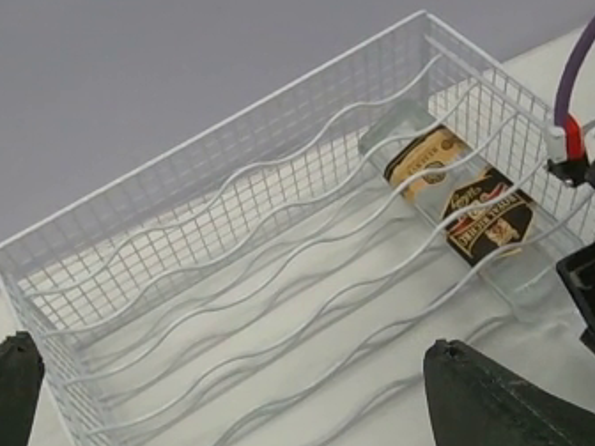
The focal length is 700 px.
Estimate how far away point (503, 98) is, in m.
0.498
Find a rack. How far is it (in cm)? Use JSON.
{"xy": [190, 299], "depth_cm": 59.2}
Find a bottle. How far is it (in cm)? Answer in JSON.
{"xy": [525, 276], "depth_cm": 55.1}
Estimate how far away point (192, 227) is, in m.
0.633
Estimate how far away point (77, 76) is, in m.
0.518
